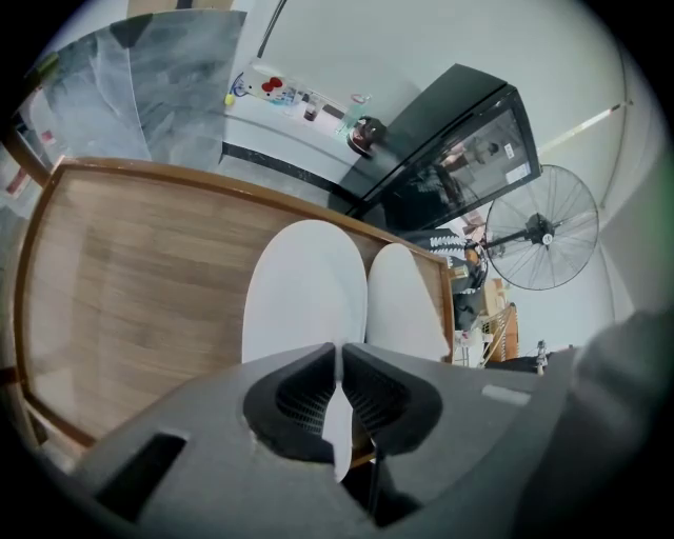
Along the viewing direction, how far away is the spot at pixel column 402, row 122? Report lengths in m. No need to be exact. Around 0.53 m.
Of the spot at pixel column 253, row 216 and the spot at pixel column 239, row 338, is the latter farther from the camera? Nope.
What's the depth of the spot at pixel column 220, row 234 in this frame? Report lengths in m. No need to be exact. Around 0.12 m.
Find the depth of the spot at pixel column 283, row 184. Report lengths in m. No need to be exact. Around 0.93 m.
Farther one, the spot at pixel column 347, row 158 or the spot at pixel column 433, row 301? The spot at pixel column 347, row 158.
